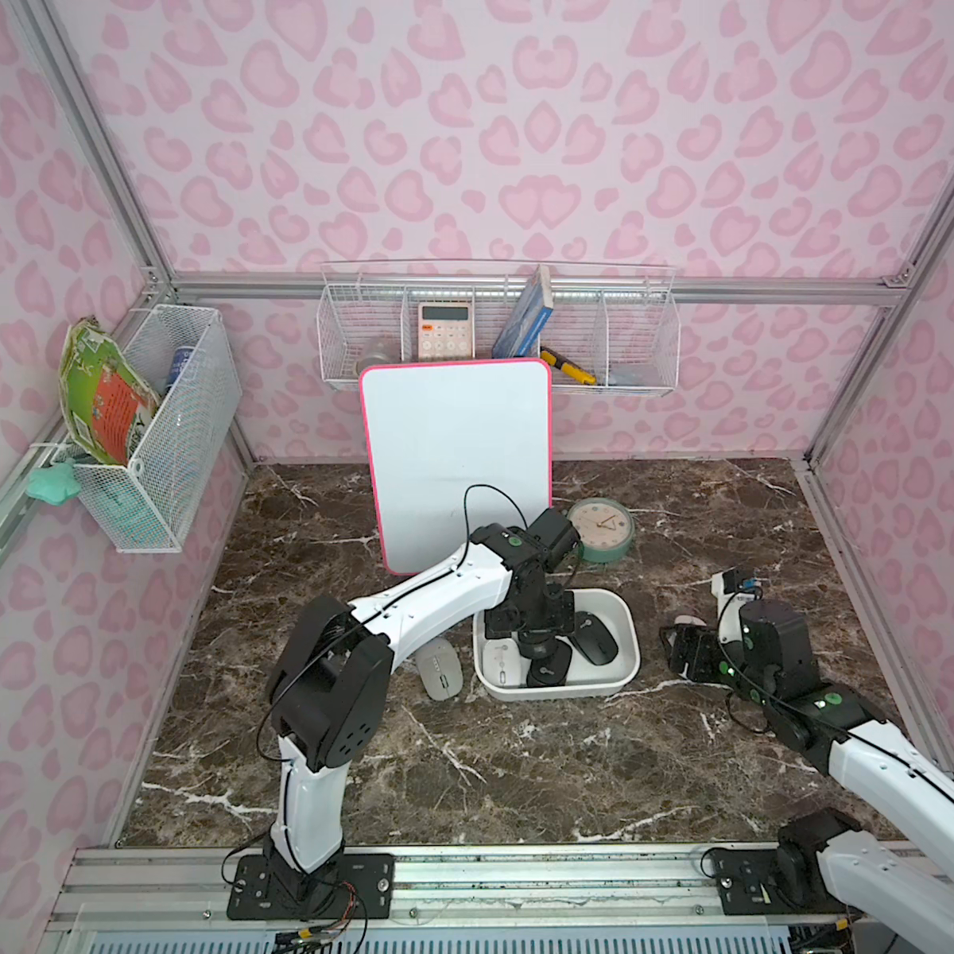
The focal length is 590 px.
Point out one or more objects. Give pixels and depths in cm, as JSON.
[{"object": "black mouse rounded", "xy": [591, 638], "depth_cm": 94.8}]
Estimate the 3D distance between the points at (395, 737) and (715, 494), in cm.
74.5
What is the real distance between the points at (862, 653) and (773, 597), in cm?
15.2
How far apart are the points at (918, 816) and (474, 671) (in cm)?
54.4
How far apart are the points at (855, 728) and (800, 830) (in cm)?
18.6
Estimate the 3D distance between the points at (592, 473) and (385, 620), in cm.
76.2
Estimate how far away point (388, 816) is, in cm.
80.5
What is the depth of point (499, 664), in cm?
91.4
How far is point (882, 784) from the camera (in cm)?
51.8
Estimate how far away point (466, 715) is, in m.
0.897
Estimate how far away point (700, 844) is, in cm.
78.6
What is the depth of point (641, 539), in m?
1.101
